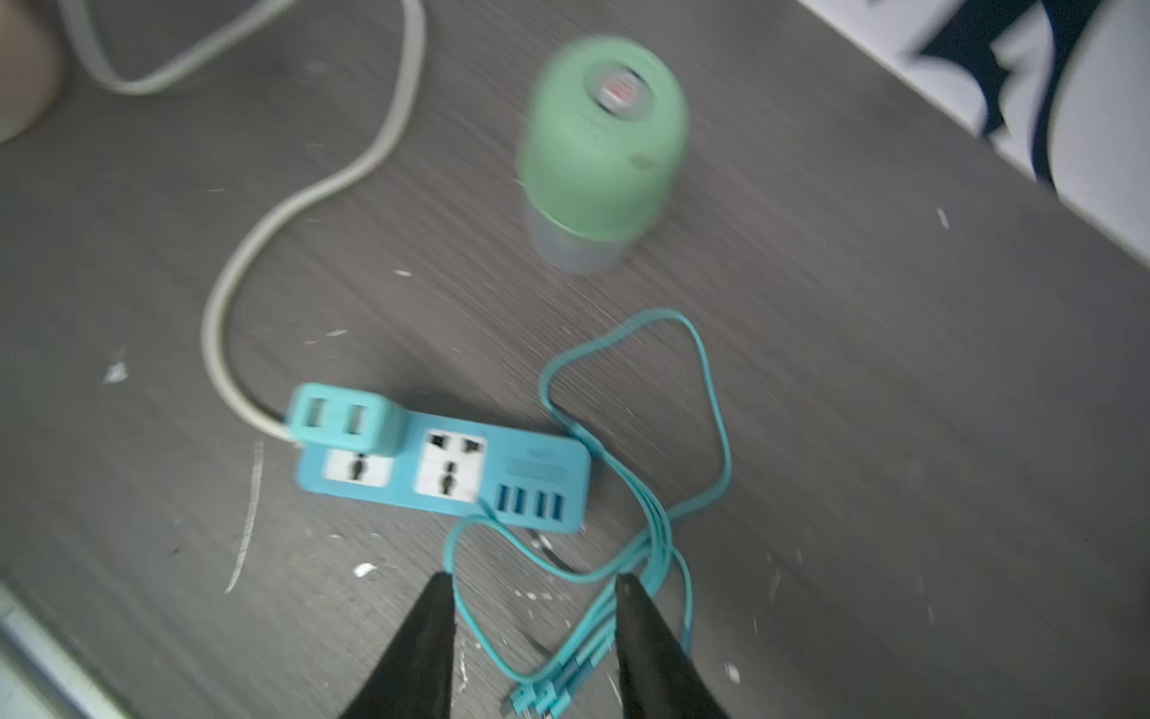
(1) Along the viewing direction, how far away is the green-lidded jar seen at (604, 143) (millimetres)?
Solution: Approximately 190 millimetres.
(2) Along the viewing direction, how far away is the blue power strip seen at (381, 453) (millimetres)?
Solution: Approximately 196 millimetres.
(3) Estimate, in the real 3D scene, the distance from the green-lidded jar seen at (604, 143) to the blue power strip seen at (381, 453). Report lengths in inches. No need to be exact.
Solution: About 7 inches.
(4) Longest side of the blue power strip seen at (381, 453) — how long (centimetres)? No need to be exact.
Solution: It's about 15 centimetres long.
